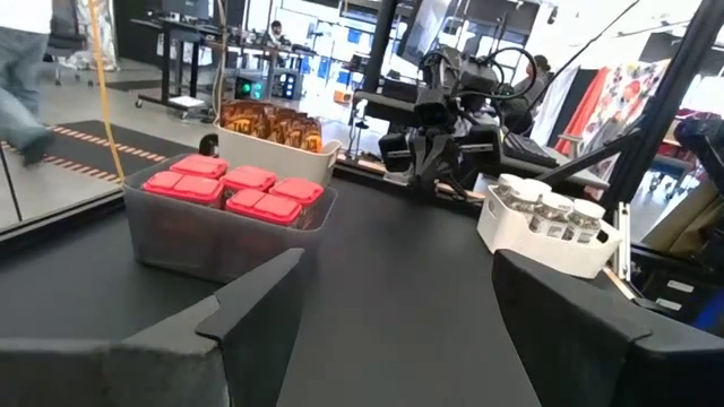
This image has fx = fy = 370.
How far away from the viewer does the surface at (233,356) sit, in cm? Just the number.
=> 6.3
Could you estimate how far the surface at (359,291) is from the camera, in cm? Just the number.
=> 40.9
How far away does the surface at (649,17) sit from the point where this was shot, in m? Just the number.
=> 3.957
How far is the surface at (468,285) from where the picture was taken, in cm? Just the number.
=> 47.2
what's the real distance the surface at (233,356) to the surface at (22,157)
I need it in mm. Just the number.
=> 3353
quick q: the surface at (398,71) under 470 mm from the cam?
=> No.
